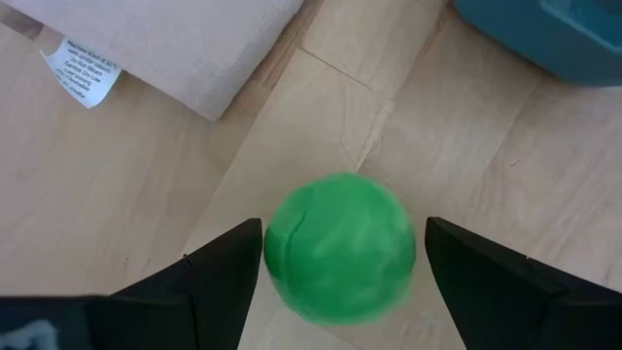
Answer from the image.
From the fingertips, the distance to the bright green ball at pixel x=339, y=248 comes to 29 millimetres.
